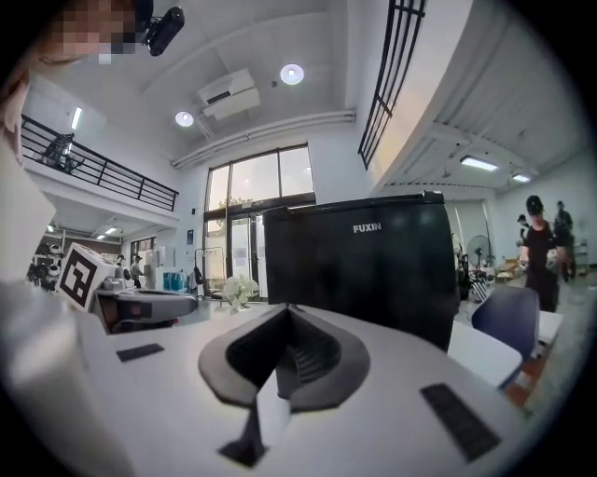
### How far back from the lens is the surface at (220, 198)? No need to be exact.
Around 414 cm

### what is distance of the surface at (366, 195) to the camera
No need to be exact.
Around 303 cm

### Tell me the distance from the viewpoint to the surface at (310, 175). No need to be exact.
Around 369 cm

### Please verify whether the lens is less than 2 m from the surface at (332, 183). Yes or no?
No

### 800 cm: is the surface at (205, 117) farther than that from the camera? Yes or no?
No

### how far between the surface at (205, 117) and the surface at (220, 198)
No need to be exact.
Around 282 cm

